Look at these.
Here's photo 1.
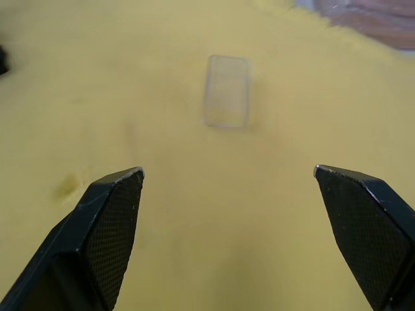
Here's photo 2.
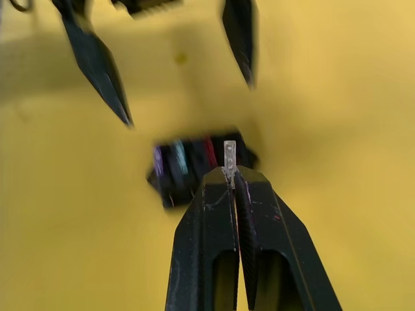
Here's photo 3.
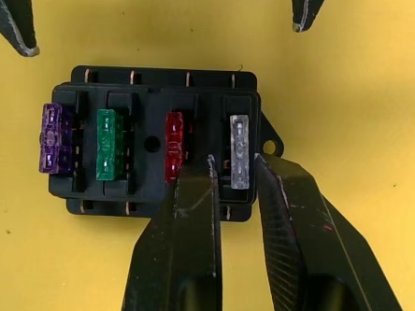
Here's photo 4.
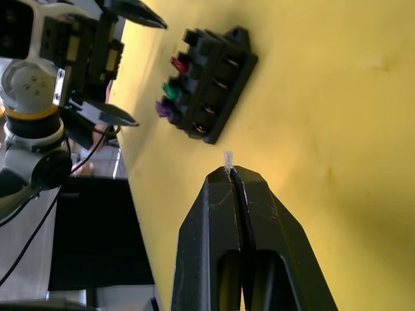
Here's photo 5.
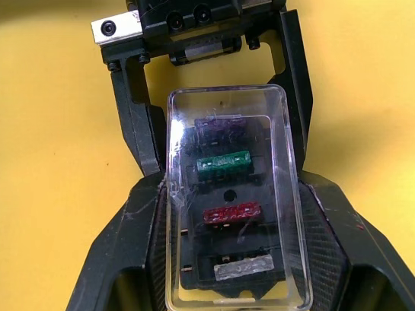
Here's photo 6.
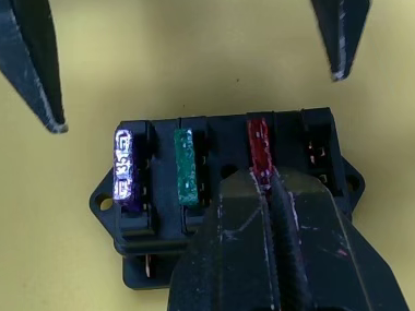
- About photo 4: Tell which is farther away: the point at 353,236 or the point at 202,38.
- the point at 202,38
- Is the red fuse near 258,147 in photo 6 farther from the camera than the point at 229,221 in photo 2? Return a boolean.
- true
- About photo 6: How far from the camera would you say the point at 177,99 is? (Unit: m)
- 0.14m
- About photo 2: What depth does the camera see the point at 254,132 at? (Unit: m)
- 0.19m
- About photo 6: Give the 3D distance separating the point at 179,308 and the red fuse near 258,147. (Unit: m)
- 0.05m
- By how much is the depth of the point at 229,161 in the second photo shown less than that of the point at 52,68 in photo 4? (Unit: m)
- 0.12m
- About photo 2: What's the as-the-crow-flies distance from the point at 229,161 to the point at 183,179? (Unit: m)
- 0.08m
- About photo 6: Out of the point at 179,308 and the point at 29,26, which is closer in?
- the point at 179,308
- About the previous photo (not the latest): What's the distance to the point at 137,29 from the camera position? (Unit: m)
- 0.12m
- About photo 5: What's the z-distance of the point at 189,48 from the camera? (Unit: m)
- 0.14m
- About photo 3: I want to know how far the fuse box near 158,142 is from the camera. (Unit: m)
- 0.12m
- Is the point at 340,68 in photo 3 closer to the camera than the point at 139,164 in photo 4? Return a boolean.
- true
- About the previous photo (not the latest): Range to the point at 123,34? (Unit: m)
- 0.12m
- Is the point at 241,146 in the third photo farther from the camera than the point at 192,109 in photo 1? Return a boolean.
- false
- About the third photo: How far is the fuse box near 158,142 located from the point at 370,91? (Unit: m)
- 0.08m
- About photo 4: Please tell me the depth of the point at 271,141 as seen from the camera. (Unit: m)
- 0.14m
